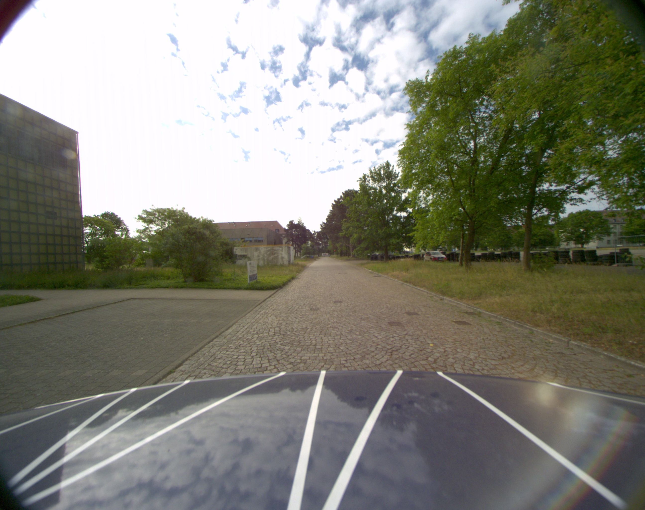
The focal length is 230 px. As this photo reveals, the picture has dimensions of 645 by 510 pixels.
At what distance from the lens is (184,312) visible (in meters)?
6.84

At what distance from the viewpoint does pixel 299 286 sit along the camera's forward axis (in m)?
12.4

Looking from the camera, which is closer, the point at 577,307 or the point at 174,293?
the point at 577,307

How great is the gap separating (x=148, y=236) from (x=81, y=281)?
1495 centimetres

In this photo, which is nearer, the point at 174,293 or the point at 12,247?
the point at 174,293

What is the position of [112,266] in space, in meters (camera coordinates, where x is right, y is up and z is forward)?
(-13.30, -0.55, 14.25)

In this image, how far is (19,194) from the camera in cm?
1260

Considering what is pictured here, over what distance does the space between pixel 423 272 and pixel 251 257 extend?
18.2 metres

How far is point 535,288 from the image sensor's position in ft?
24.4

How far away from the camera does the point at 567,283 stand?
746 centimetres

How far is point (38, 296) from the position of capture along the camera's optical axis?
9.24 meters

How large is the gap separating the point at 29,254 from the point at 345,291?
714 inches

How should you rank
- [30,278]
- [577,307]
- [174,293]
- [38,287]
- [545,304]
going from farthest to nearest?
1. [30,278]
2. [38,287]
3. [174,293]
4. [545,304]
5. [577,307]

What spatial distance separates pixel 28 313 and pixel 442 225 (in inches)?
584

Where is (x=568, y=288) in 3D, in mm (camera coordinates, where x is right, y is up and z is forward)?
(7568, -956, 7002)

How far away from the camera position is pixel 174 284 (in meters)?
11.8

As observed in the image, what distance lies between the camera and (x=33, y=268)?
518 inches

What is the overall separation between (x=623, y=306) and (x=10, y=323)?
14.0 meters

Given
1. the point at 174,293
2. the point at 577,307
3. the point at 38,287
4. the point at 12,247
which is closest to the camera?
the point at 577,307

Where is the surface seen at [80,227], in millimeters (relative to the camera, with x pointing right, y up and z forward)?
(-16901, 2087, 15739)

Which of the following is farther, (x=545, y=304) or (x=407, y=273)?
(x=407, y=273)

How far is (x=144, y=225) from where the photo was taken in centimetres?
2445

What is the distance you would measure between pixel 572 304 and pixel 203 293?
11746 millimetres
